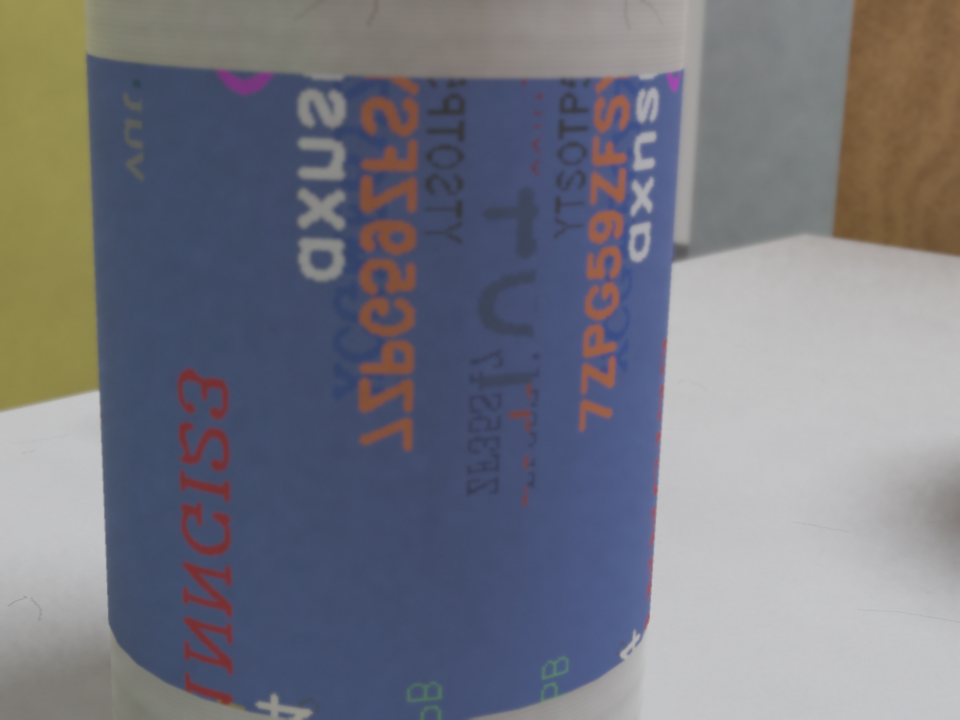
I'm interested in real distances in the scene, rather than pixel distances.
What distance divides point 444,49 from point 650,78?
0.023 meters

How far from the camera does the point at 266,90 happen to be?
0.406 feet

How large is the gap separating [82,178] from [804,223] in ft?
7.701

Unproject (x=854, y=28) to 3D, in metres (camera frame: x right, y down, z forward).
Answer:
(0.137, -0.121, 0.531)

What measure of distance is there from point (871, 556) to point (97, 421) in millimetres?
145

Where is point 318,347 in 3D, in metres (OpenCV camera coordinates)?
(-0.014, -0.001, 0.129)

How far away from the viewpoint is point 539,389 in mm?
134

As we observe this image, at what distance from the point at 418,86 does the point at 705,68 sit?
2891 millimetres

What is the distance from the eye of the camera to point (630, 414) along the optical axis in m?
0.144

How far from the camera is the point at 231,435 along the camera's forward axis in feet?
0.437

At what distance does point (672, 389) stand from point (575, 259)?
18.1cm

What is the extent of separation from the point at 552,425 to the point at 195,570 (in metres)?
0.037

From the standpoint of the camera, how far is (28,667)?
17.9 centimetres

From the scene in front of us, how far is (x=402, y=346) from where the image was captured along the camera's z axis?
0.129m

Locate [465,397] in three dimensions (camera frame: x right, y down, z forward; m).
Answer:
(-0.001, 0.003, 0.131)

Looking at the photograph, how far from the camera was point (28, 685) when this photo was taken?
17.5 centimetres

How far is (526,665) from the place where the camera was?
0.141m

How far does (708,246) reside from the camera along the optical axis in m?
2.989
